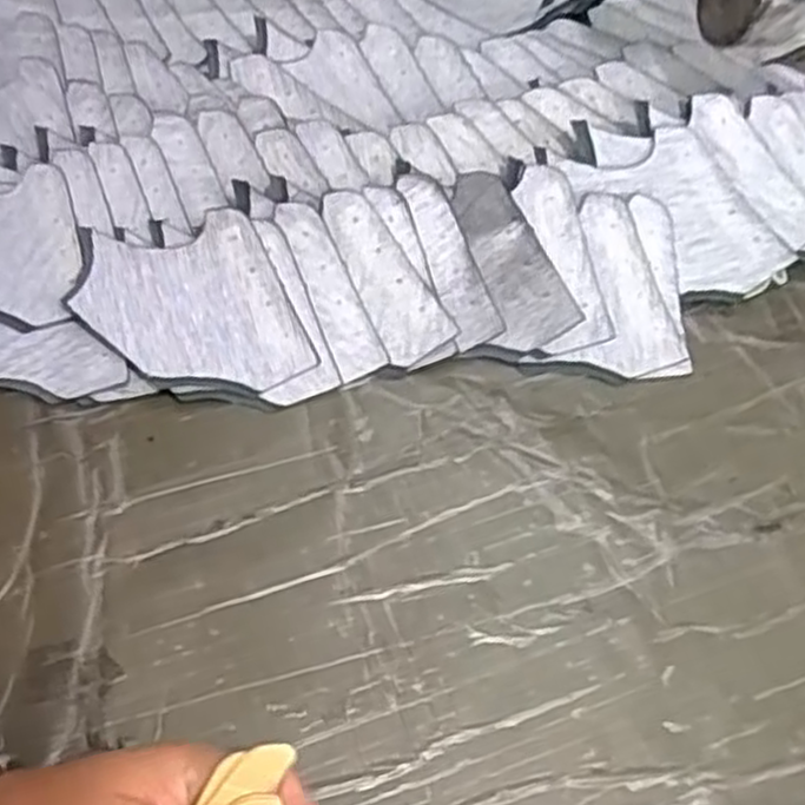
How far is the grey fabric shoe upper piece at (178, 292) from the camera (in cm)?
48.5
